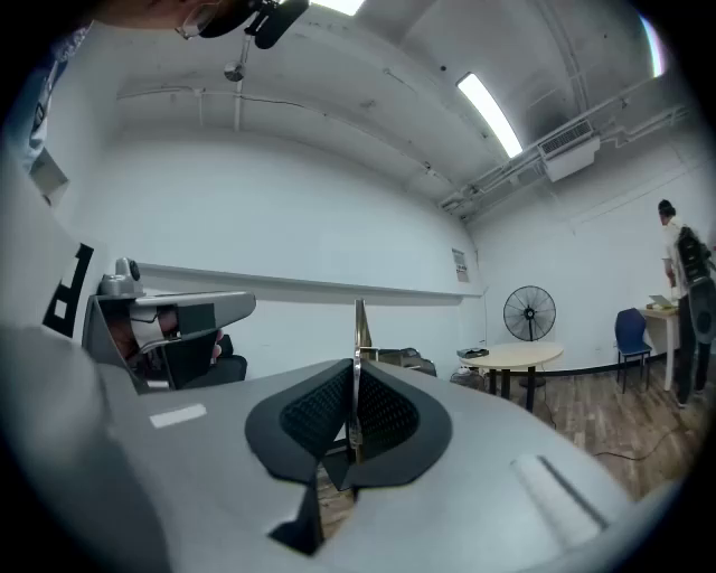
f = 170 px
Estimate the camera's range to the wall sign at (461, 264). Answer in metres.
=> Its depth is about 2.627 metres.
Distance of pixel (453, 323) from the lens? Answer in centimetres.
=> I'd estimate 237.2 centimetres.
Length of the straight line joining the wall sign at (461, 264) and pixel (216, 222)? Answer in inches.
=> I get 129.5 inches.
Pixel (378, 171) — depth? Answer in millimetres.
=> The camera is 2155 millimetres from pixel (378, 171).
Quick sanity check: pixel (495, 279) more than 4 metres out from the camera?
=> no
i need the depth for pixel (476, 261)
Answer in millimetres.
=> 2955 millimetres.
